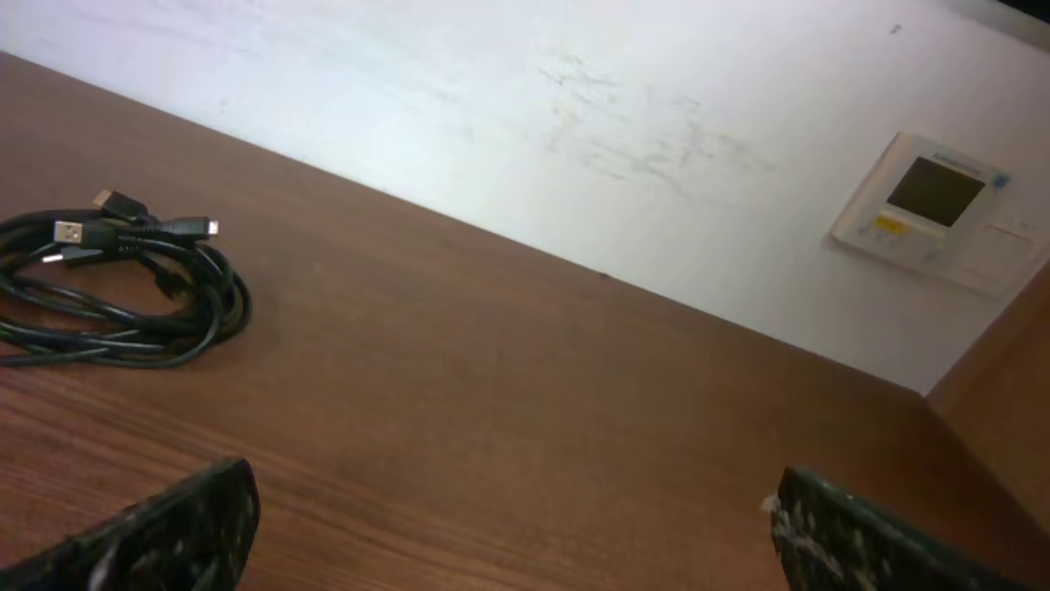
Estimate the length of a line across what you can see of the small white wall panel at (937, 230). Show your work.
Physical size ≈ 12.6 cm
Edges: (920, 272), (969, 159)
Size in the image = √((969 - 920)² + (272 - 159)²) = 123 px
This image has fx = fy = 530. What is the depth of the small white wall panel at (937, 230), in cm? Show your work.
Distance = focal length · physical size / size in the image = 530 · 12.6 / 123 = 54.3 cm
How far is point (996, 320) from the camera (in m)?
0.627
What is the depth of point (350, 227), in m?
0.520
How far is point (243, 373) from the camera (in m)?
0.320
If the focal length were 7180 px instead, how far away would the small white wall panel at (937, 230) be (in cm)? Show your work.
Distance = focal length · physical size / size in the image = 7180 · 12.6 / 123 = 735.5 cm
